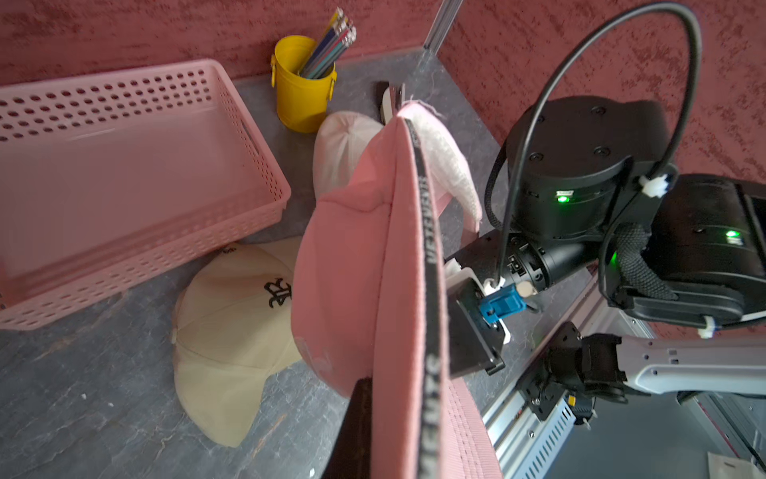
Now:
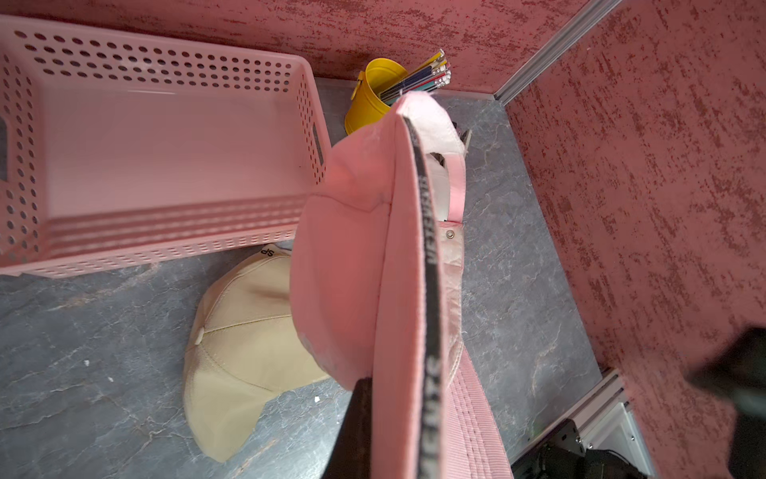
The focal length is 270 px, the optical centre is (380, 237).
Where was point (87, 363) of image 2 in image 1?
[85, 396]
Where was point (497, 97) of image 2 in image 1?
[426, 47]
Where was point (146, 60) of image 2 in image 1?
[60, 106]
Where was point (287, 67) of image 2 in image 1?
[201, 74]
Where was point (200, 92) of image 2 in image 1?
[125, 123]
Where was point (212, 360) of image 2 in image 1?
[191, 352]
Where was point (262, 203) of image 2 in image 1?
[214, 209]
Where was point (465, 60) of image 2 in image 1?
[380, 18]
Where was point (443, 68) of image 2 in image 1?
[344, 25]
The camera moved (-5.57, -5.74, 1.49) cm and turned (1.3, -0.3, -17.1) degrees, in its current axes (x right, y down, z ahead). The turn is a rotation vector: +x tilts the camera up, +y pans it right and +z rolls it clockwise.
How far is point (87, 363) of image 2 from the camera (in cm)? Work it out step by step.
Match in image 1: (85, 396)
Lens distortion: small, but non-square pixels can throw off triangulation
Depth ≈ 29.3 cm
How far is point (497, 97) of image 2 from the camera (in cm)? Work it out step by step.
Match in image 1: (426, 47)
Lens distortion: small, but non-square pixels can throw off triangulation
Depth ≈ 78.2 cm
